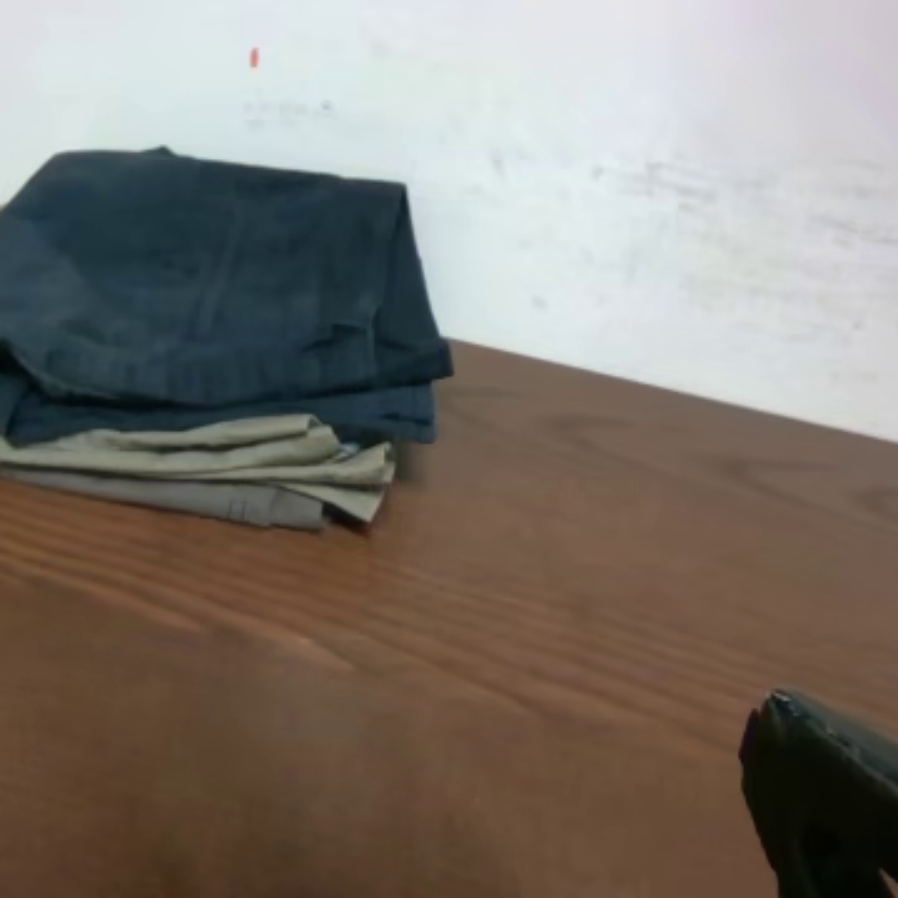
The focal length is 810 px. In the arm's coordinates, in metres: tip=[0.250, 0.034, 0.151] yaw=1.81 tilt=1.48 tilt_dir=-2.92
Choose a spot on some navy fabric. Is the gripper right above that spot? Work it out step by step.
Navy fabric: at (195, 290)
Going straight down, the gripper lands: below the image
Gap right in the image ~ -0.075 m
Gap up in the image ~ 0.349 m
Image right, in the arm's axes = (cos(yaw), sin(yaw)) = (cos(1.81), sin(1.81)) = (-0.237, 0.972)
Image up, in the arm's axes = (-sin(yaw), cos(yaw)) = (-0.972, -0.237)
Move = gap right * image right + gap up * image up = -0.075 * (-0.237, 0.972) + 0.349 * (-0.972, -0.237) = (-0.321, -0.156) m
Target = tip + move = (0.250, 0.034) + (-0.321, -0.156) = (-0.071, -0.122) m
Length of the move = sqrt((-0.321)**2 + (-0.156)**2) = 0.357 m
Lined up (within 0.02 m)? 0.357 >= 0.02, so no
